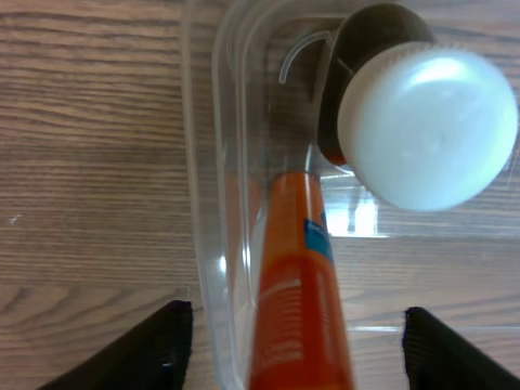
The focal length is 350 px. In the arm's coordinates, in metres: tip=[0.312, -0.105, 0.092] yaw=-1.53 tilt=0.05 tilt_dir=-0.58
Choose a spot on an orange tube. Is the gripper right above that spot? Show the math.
Orange tube: at (300, 358)
Where the gripper would land: (292, 320)
Gap right in the picture ≈ 0.001 m
Gap up in the picture ≈ 0.003 m
Picture right, in the arm's axes = (cos(yaw), sin(yaw)) = (cos(-1.53), sin(-1.53)) = (0.041, -0.999)
Picture up, in the arm's axes = (-sin(yaw), cos(yaw)) = (0.999, 0.041)
Move = gap right · picture right + gap up · picture up = 0.001 · (0.041, -0.999) + 0.003 · (0.999, 0.041) = (0.003, -0.001) m
Target = tip + move = (0.312, -0.105) + (0.003, -0.001) = (0.315, -0.106) m
Length of the move = √(0.003² + (-0.001)²) = 0.003 m
Lined up (within 0.02 m)? 0.003 < 0.02, so yes
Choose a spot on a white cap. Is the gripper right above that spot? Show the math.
White cap: at (428, 114)
Where the gripper would land: (292, 320)
Gap right in the picture ≈ 0.021 m
Gap up in the picture ≈ 0.058 m
Picture right, in the arm's axes = (cos(yaw), sin(yaw)) = (cos(-1.53), sin(-1.53)) = (0.041, -0.999)
Picture up, in the arm's axes = (-sin(yaw), cos(yaw)) = (0.999, 0.041)
Move = gap right · picture right + gap up · picture up = 0.021 · (0.041, -0.999) + 0.058 · (0.999, 0.041) = (0.059, -0.019) m
Target = tip + move = (0.312, -0.105) + (0.059, -0.019) = (0.371, -0.124) m
Length of the move = √(0.059² + (-0.019)²) = 0.062 m
Lined up (within 0.02 m)? 0.062 ≥ 0.02, so no
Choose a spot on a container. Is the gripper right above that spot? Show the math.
Container: at (517, 263)
Where the gripper would land: (292, 320)
Gap right in the picture ≈ 0.141 m
Gap up in the picture ≈ -0.055 m (as if seen from straight overhead; perspective puts the point's pixel above the landing spot)
Picture right, in the arm's axes = (cos(yaw), sin(yaw)) = (cos(-1.53), sin(-1.53)) = (0.041, -0.999)
Picture up, in the arm's axes = (-sin(yaw), cos(yaw)) = (0.999, 0.041)
Move = gap right · picture right + gap up · picture up = 0.141 · (0.041, -0.999) + (-0.055) · (0.999, 0.041) = (-0.049, -0.143) m
Target = tip + move = (0.312, -0.105) + (-0.049, -0.143) = (0.263, -0.248) m
Length of the move = √((-0.049)² + (-0.143)²) = 0.151 m
Lined up (within 0.02 m)? 0.151 ≥ 0.02, so no
